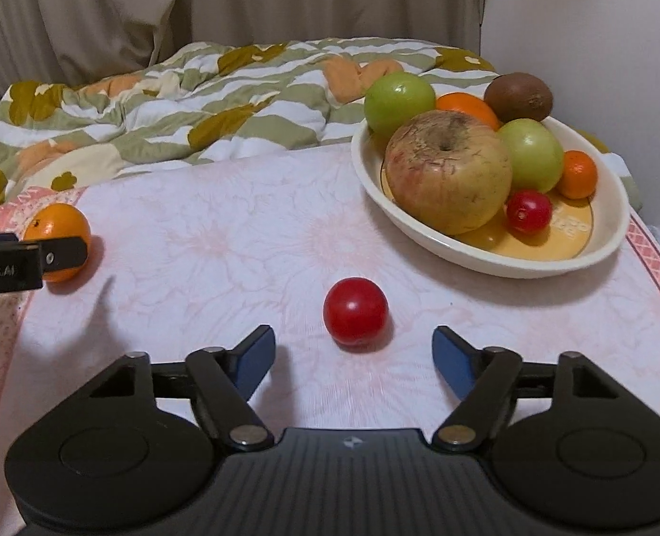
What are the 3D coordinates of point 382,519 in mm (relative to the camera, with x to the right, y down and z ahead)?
(7, 36, 40)

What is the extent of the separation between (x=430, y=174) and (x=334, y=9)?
1276 mm

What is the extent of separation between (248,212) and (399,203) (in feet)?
0.35

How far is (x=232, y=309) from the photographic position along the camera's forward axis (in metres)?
0.19

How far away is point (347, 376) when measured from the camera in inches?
6.41

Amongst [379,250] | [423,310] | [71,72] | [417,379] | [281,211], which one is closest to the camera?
[417,379]

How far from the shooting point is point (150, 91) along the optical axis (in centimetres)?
83.8

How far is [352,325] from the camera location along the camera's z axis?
159 millimetres

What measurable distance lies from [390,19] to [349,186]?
1268mm

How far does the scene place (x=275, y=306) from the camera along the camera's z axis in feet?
0.62

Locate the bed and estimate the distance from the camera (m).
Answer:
[156, 112], 0.726 m

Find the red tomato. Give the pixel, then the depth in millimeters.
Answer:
(356, 312), 159 millimeters

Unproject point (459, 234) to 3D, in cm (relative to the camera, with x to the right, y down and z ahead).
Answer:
(7.2, -1.8, 18.9)

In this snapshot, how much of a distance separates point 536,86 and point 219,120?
60.7 centimetres

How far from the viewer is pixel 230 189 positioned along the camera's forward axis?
0.26 metres

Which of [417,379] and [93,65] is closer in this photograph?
[417,379]

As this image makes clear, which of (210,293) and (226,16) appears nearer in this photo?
(210,293)

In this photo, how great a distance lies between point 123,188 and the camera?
273 millimetres

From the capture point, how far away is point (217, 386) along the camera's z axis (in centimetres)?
7.9
